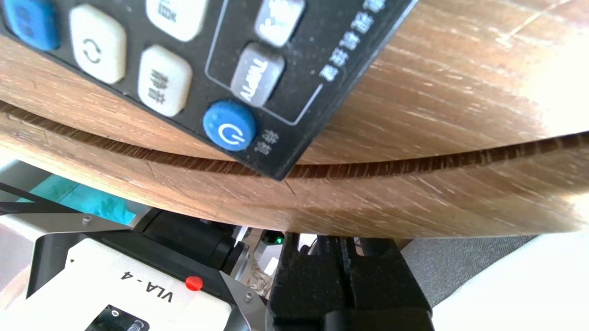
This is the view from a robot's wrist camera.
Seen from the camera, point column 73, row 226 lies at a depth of 38.1 cm.
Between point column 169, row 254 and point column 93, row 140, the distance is 35.9 cm.
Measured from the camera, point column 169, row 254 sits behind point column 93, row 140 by 31.6 cm.
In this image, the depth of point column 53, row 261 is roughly 35.8 cm.
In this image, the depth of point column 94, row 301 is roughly 30.9 cm.
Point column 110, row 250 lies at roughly 37.5 cm from the camera.
